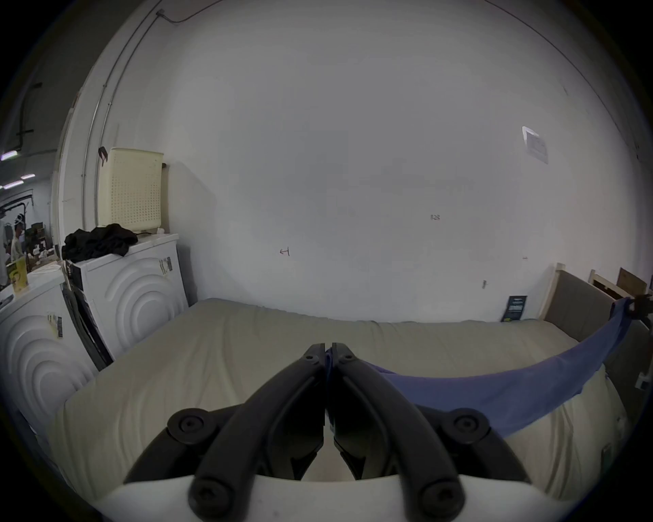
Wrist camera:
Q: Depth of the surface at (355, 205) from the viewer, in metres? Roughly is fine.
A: Approx. 0.77 m.
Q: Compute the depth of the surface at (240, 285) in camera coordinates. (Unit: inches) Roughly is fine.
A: Approx. 38 in.
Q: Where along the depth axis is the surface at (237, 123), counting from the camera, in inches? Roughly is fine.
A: Approx. 29 in.
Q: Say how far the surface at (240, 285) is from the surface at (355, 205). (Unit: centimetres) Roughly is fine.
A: Approx. 72 cm.
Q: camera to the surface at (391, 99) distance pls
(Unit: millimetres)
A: Approx. 613 mm.
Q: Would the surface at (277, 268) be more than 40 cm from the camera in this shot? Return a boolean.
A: True
